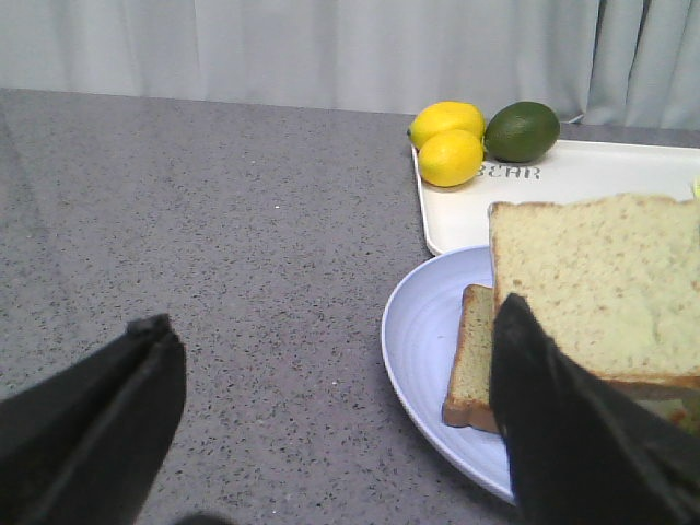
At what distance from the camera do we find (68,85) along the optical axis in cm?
74.2

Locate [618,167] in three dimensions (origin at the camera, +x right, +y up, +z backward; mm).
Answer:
(309, 81, -624)

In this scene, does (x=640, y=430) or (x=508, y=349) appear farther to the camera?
(x=508, y=349)

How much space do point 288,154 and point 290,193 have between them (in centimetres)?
9.2

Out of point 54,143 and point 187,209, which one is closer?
point 187,209

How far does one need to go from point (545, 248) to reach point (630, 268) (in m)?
0.043

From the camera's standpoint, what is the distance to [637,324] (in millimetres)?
267

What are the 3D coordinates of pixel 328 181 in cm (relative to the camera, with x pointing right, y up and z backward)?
(-2.4, 6.1, -56.9)

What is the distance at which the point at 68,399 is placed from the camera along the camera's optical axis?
72 mm

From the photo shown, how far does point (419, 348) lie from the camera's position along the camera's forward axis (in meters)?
0.360

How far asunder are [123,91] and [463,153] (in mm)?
486

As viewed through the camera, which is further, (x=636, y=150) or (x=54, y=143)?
(x=636, y=150)

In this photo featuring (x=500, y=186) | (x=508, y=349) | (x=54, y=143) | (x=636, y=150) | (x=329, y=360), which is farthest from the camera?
(x=636, y=150)

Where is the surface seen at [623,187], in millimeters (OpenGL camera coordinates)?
(294, 55, -582)

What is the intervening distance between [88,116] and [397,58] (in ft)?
1.322

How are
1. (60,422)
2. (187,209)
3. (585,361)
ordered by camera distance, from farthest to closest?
(187,209) → (585,361) → (60,422)

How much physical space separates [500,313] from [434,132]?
48.7 centimetres

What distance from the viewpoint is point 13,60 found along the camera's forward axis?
725 mm

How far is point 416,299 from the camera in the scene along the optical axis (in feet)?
1.254

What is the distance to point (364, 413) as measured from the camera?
32.1 centimetres

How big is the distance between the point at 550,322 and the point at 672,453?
0.720 ft

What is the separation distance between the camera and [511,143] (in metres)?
0.592

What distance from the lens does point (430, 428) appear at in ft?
0.953
